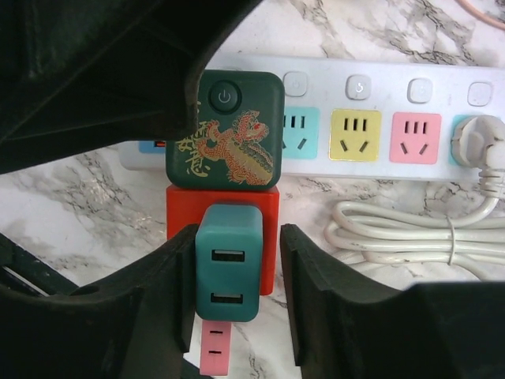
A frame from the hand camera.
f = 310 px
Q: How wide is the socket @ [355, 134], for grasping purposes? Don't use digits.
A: three centimetres
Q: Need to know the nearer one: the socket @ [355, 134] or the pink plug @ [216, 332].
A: the pink plug
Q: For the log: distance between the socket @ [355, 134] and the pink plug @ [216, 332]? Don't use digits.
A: fifteen centimetres
